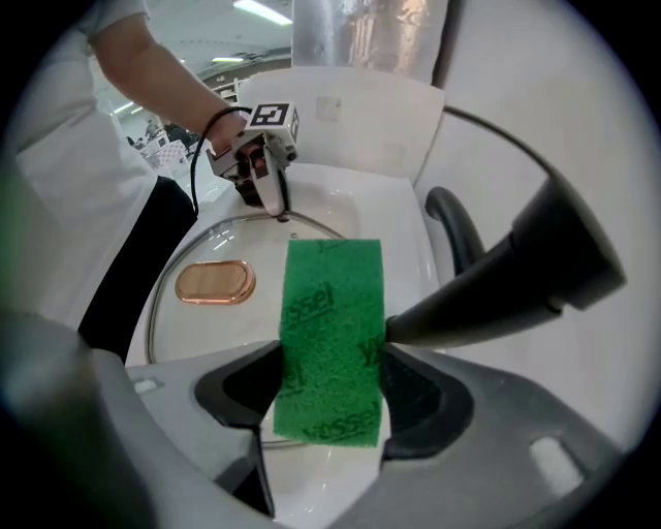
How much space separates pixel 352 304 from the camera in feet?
0.312

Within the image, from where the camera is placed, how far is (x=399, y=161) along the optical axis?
1.117ft

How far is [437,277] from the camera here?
0.193 metres

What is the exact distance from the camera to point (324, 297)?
0.097 meters

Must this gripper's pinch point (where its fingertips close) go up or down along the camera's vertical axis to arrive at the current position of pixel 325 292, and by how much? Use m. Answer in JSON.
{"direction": "up", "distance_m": 0.035}

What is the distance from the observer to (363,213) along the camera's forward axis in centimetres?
27.5

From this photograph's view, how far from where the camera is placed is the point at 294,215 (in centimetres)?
23.8

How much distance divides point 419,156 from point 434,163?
6.1cm

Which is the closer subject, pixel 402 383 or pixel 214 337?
pixel 402 383

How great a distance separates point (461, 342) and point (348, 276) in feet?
0.247

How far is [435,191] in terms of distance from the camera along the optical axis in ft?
0.360

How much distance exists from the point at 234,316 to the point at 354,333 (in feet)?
0.502

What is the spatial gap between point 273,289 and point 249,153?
0.180m

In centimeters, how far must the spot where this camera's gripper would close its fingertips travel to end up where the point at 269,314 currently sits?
9.3

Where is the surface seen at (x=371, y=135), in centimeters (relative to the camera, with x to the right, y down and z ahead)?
(9.7, -31.1, 30.7)

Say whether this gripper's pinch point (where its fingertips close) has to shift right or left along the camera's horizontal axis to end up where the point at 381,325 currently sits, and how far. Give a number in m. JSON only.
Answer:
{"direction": "right", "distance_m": 0.038}

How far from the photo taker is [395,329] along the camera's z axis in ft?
0.460

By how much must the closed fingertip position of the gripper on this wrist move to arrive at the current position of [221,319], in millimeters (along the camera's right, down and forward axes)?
(-127, 14, 56)

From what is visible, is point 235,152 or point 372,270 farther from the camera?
point 235,152

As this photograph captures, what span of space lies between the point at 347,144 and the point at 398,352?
17.18 inches

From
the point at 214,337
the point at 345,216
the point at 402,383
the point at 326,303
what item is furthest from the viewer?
the point at 345,216

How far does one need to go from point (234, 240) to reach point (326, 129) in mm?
338

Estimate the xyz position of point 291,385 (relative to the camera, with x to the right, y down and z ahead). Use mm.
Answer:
(-24, 75, 81)

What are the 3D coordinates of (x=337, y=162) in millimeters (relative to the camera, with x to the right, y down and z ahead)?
(16, -273, 374)

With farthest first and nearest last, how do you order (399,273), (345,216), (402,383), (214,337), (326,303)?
1. (345,216)
2. (399,273)
3. (214,337)
4. (326,303)
5. (402,383)

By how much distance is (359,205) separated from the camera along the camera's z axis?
11.27 inches
